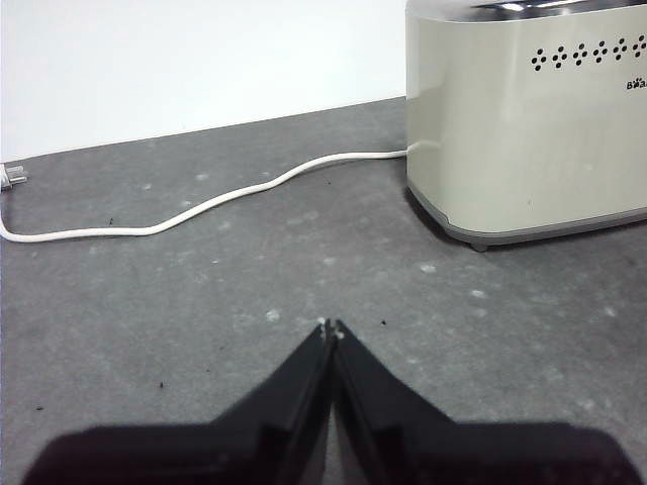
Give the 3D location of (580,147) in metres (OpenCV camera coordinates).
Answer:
(0.170, -0.066, 0.315)

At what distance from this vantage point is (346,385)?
3.76 inches

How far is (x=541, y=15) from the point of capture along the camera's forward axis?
0.268m

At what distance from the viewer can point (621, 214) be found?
1.167 ft

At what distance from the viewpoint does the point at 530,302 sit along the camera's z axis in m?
0.312

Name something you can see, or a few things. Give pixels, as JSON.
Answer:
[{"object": "white cord", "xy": [193, 211]}]

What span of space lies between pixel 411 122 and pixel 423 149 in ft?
0.105

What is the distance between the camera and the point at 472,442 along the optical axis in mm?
55

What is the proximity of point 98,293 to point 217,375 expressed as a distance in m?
0.151

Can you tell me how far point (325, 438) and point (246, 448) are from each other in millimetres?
73

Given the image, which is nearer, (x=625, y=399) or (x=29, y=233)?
(x=625, y=399)

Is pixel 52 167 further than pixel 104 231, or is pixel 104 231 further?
pixel 52 167

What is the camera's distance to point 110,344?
0.317 metres

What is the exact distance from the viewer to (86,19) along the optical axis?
2.014 feet

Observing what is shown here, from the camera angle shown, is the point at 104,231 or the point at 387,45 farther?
the point at 387,45

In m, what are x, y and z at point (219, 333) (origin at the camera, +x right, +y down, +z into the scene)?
(-0.076, 0.062, 0.314)

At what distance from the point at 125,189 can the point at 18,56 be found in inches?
10.36

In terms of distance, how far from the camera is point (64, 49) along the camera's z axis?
623mm
